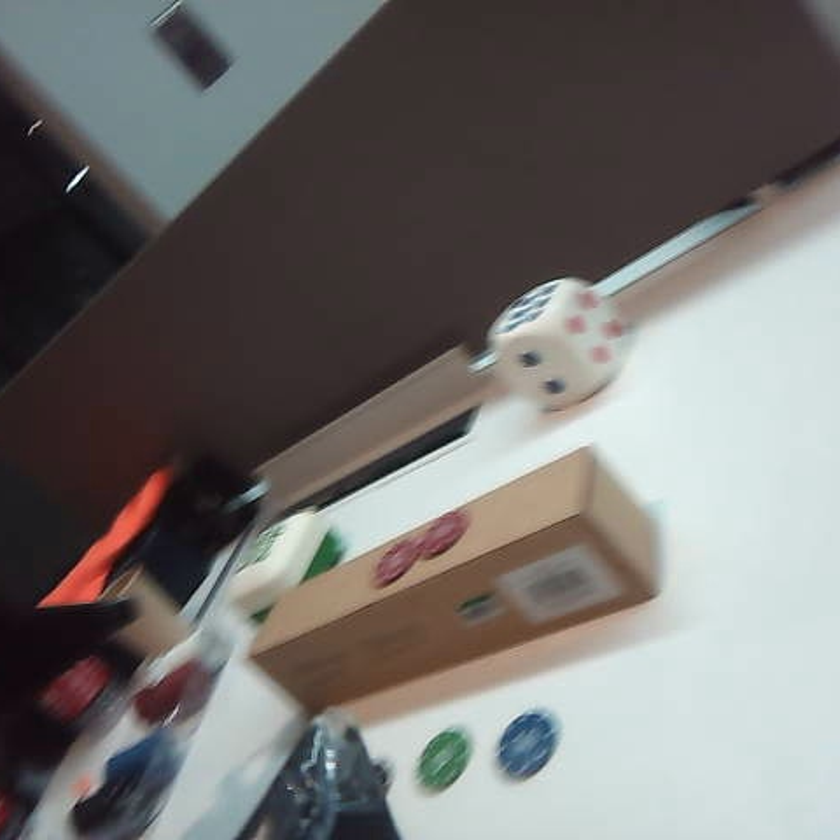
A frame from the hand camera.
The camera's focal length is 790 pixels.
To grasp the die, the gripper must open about 4 inches.
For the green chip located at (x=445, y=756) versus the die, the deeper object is the die.
